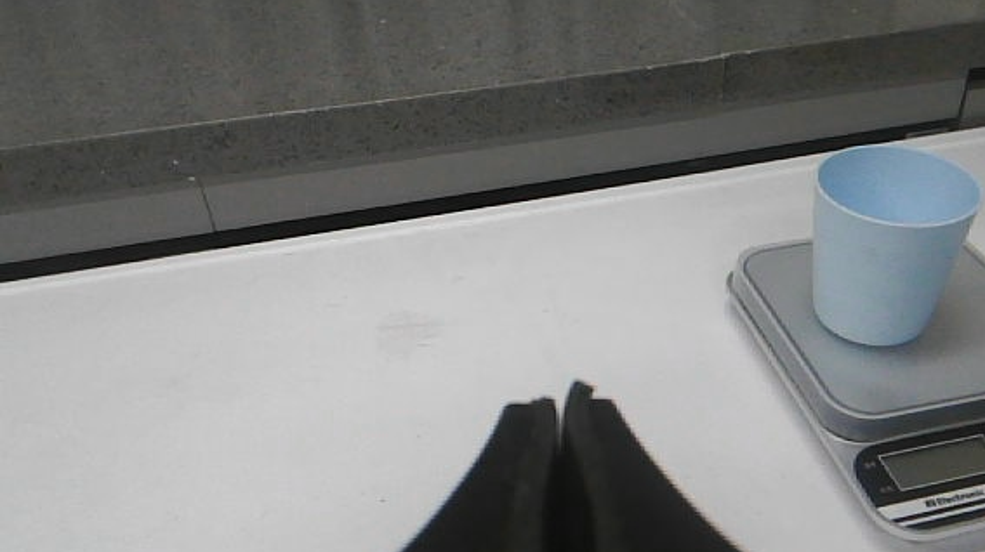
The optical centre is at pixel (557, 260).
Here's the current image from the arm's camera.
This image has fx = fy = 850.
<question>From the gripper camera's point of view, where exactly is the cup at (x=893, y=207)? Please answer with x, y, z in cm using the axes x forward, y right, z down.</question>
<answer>(45.2, 17.7, -2.8)</answer>
